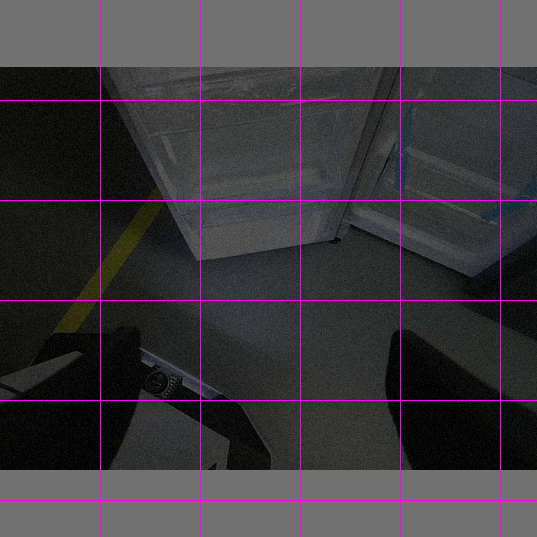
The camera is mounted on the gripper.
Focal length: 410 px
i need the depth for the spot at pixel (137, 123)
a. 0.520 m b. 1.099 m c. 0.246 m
a. 0.520 m
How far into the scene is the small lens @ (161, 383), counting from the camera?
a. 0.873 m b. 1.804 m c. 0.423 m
a. 0.873 m
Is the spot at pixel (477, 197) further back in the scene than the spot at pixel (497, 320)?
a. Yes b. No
b. No
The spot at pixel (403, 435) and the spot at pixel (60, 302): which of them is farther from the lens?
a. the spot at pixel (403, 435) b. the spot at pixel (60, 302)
b. the spot at pixel (60, 302)
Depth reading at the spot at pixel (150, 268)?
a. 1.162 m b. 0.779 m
a. 1.162 m
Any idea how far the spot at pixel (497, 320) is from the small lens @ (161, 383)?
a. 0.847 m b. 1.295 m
a. 0.847 m
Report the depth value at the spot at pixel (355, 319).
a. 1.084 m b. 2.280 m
a. 1.084 m
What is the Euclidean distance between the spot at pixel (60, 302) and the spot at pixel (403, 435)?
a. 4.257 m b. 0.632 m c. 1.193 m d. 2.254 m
c. 1.193 m
